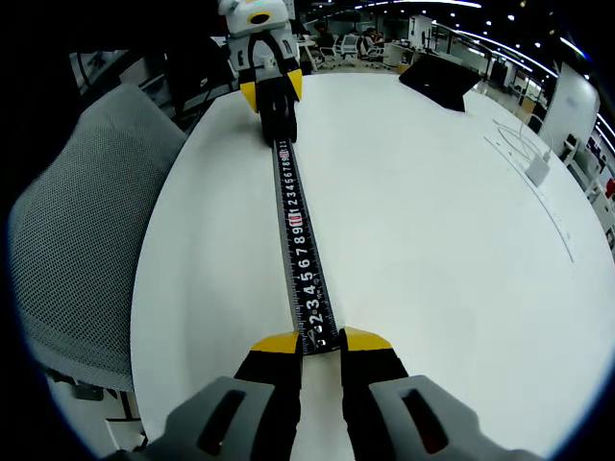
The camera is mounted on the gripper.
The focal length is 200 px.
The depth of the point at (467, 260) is 14.4 centimetres.
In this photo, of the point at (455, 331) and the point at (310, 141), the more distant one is the point at (310, 141).
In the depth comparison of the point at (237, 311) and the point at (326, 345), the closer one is the point at (326, 345).
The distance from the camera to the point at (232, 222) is 18.4 centimetres.
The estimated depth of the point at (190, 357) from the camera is 11.6 centimetres.
